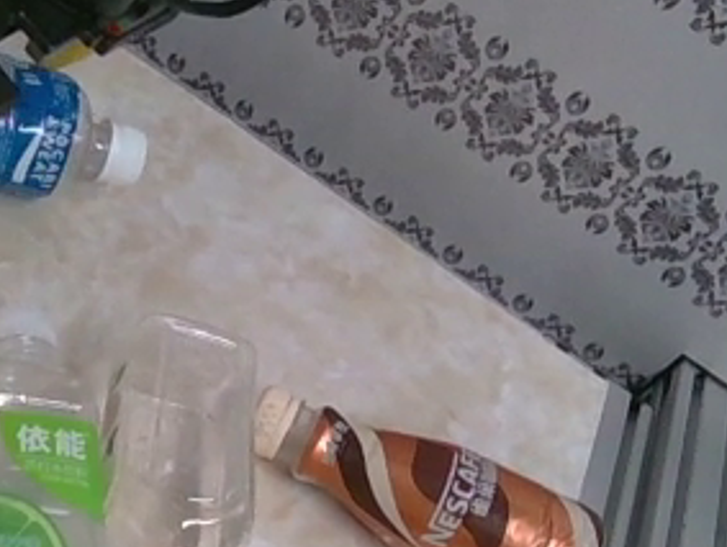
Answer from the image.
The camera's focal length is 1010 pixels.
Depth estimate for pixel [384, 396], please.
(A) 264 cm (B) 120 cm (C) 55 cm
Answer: C
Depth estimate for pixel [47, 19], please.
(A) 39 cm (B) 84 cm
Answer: A
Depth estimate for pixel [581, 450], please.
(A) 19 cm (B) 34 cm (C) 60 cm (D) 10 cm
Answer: C
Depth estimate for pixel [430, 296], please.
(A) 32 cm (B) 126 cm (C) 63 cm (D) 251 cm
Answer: C
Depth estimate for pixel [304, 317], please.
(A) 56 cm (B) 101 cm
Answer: A
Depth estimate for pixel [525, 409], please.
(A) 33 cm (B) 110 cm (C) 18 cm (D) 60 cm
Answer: D
